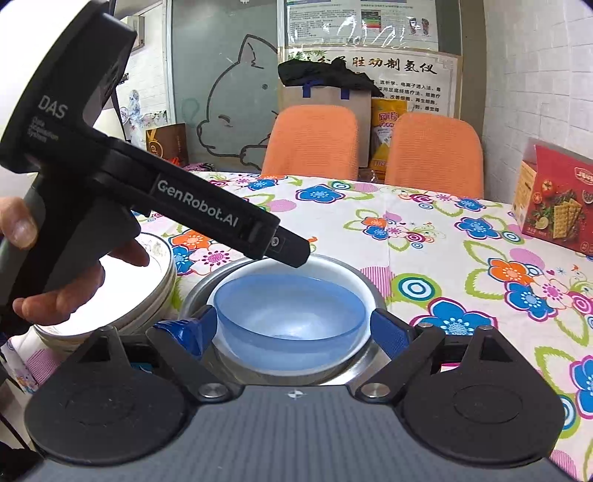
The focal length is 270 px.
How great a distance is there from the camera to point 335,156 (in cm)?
91.7

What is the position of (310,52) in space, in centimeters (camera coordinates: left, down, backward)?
(-7.3, -98.2, -118.5)

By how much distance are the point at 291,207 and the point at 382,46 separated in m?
1.166

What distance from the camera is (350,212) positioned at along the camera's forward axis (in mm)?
421

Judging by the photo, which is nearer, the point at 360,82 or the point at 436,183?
the point at 436,183

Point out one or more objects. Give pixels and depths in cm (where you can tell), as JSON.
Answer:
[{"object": "steel bowl", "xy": [208, 285], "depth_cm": 18.8}, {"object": "clear blue bowl", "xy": [289, 315]}, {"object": "white bowl", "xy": [344, 276], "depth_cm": 18.7}]

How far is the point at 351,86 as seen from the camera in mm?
1056

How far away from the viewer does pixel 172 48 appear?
1401 millimetres

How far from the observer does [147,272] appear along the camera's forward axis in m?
0.290

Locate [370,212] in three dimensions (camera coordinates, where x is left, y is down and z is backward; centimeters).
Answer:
(-11.6, -4.8, -42.3)

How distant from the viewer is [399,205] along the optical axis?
448 millimetres

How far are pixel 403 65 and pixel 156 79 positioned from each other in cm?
163.5

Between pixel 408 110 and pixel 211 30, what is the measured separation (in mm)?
1266

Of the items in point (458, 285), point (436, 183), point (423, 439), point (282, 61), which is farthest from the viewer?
point (282, 61)

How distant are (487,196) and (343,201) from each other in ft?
3.185

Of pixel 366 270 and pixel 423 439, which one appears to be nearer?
pixel 423 439

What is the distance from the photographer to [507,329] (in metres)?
0.196

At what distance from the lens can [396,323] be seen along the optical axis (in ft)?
0.348
